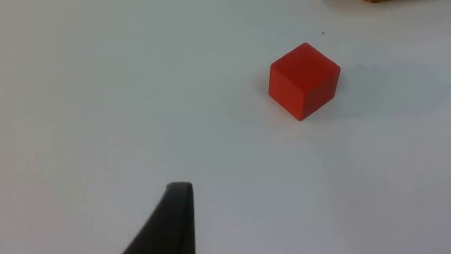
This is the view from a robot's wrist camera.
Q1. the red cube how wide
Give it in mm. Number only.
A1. 67

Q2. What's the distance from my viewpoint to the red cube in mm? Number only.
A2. 454

